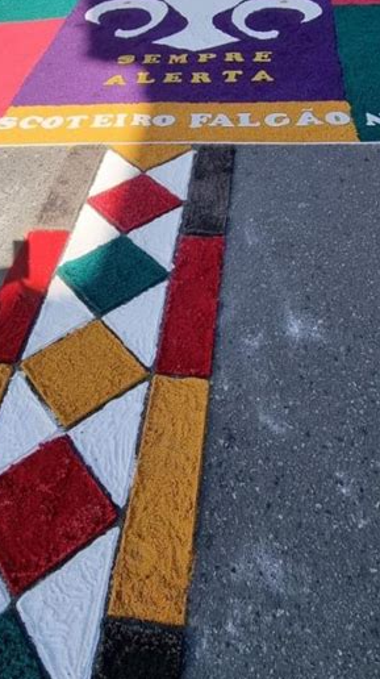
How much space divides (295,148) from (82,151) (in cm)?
139

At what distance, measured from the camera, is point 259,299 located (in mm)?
2865

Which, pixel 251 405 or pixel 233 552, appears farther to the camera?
pixel 251 405

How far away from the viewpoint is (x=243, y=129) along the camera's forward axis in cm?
416

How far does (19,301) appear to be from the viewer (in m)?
2.91

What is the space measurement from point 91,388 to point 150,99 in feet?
9.47

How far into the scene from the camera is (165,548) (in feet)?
6.35

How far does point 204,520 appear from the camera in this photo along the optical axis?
6.61 feet

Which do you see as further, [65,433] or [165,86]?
[165,86]

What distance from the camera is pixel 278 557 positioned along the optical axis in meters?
1.91

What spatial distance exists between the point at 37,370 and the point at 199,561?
3.70 feet

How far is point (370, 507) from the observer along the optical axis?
6.68 ft

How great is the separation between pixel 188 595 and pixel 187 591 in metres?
0.01

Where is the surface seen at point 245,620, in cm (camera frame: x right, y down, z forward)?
(17, 87, 175)

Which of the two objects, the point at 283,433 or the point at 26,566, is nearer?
the point at 26,566

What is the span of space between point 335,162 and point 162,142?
3.71 ft

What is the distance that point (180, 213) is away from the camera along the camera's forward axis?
3442 millimetres

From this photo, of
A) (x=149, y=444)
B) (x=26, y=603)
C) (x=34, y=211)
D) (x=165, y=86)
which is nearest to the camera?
(x=26, y=603)

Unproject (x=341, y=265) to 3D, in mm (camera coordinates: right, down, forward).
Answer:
(753, -361, 3046)

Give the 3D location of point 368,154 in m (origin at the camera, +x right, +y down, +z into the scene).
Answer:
(1.10, -1.13, 3.85)

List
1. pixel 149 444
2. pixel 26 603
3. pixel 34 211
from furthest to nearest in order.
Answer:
pixel 34 211, pixel 149 444, pixel 26 603

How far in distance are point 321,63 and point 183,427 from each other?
3.78m

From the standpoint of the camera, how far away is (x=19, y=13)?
6.17 meters
